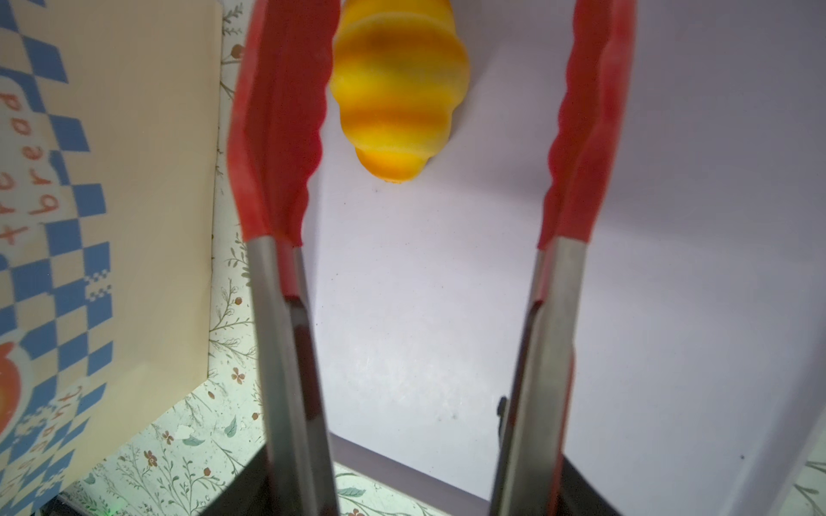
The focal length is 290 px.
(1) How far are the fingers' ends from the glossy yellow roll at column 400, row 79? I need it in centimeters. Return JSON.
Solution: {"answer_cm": 12.6}
